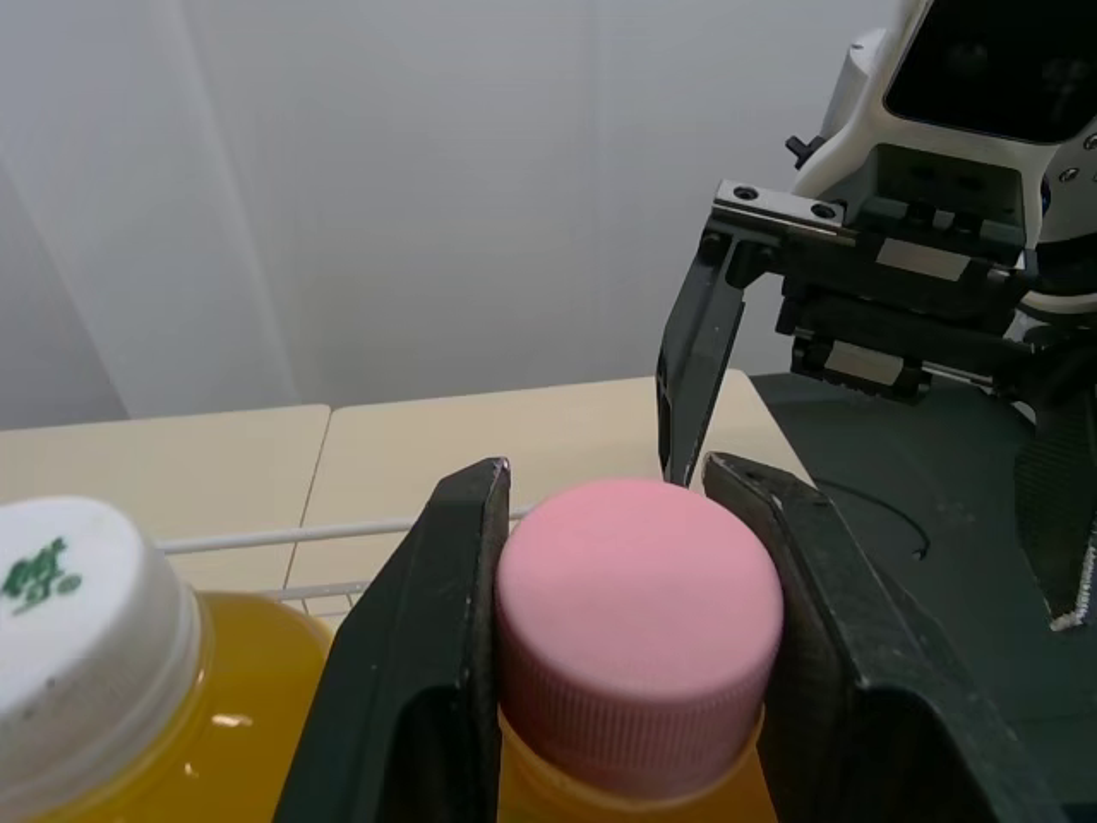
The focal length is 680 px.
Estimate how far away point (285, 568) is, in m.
0.457
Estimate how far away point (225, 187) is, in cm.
82.6
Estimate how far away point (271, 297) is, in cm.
91.3
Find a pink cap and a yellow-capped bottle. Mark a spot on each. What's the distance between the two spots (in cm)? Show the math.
Pink cap: pixel (638, 592), depth ≈ 7.1 cm
Yellow-capped bottle: pixel (158, 698), depth ≈ 7.6 cm
Gap in the image plane ≈ 5.6 cm
Depth gap = 7.6 - 7.1 = 0.5 cm
Distance = √(gap in the image plane² + depth gap²) = √(5.6² + 0.5²) = 5.6 cm
